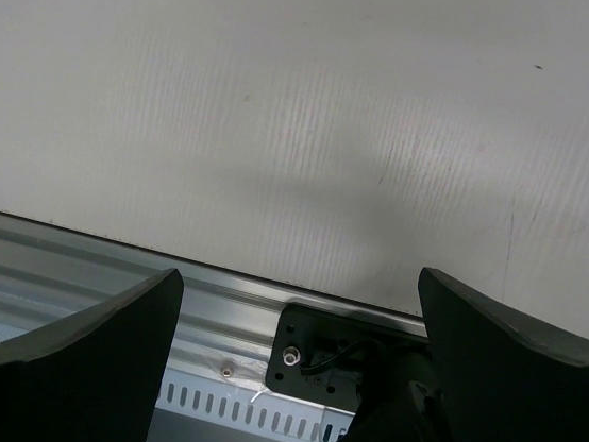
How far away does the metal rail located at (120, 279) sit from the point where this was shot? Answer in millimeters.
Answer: 318 millimetres
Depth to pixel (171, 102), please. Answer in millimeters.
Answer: 290 millimetres
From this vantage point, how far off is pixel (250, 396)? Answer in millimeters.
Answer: 323 millimetres
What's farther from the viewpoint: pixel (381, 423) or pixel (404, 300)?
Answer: Pixel (404, 300)
